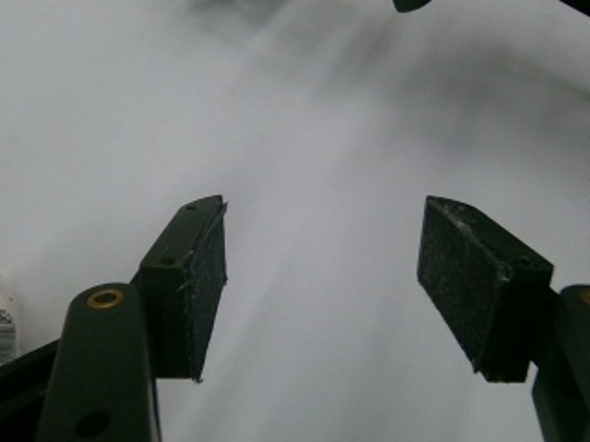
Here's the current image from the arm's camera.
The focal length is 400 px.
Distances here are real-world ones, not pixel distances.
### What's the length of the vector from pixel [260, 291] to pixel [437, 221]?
115 millimetres.

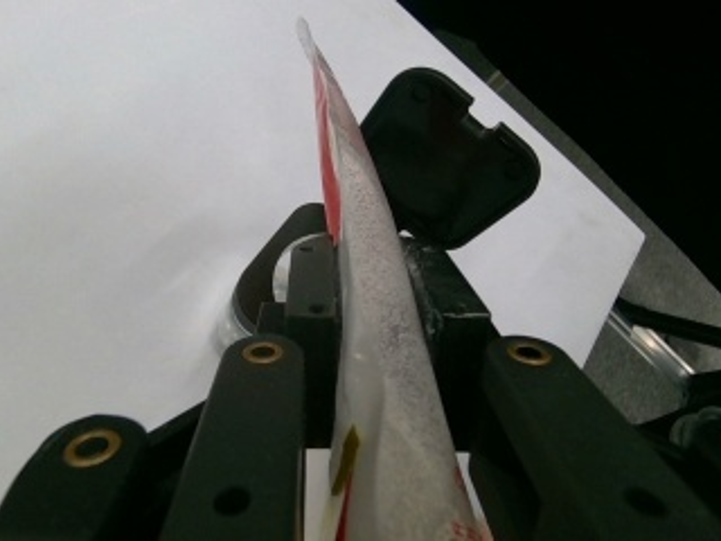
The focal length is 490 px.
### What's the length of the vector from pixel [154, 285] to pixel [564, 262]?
312 millimetres.

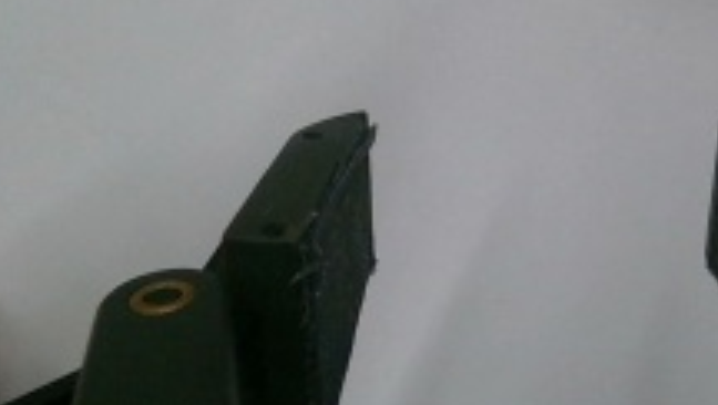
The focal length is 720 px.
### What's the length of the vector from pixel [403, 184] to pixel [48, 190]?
94 millimetres.

